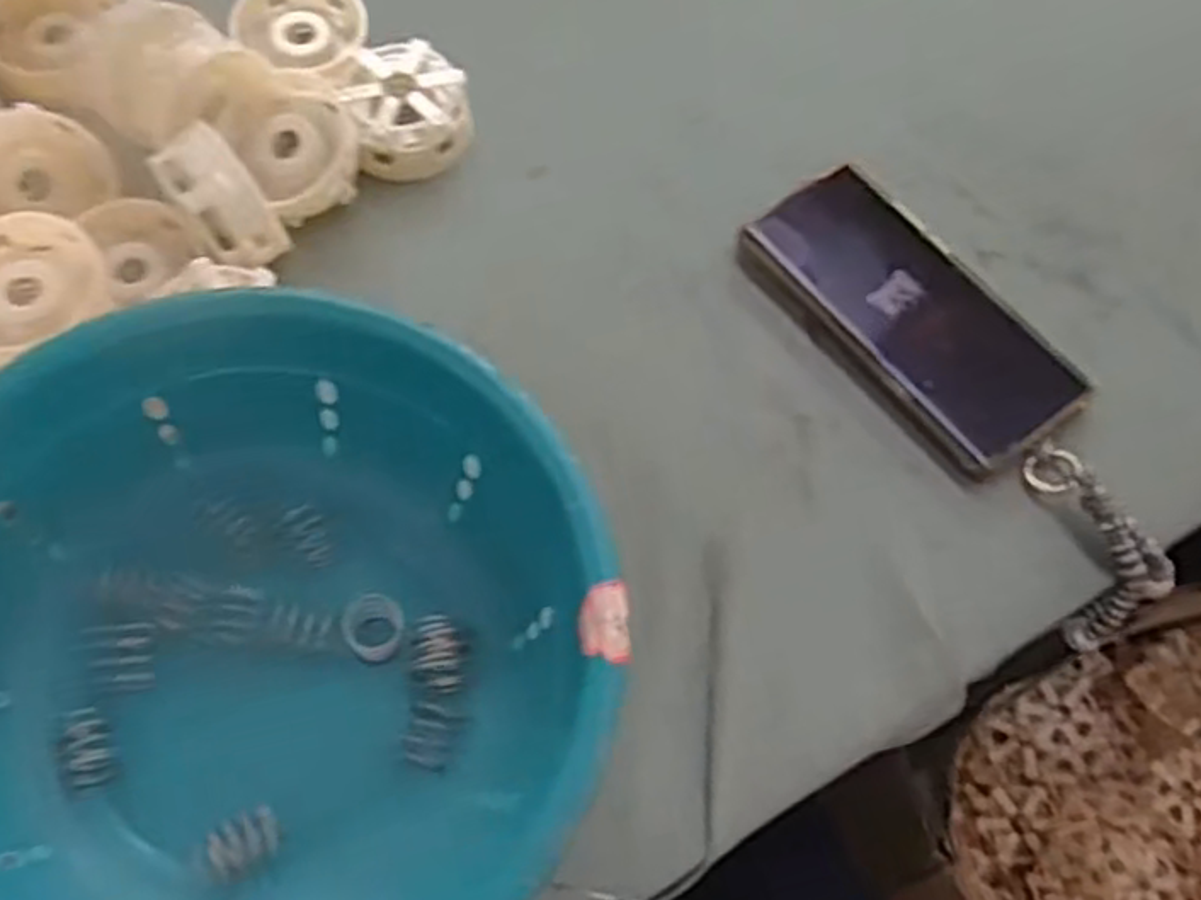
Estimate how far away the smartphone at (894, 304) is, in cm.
53.3
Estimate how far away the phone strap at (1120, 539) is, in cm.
48.8
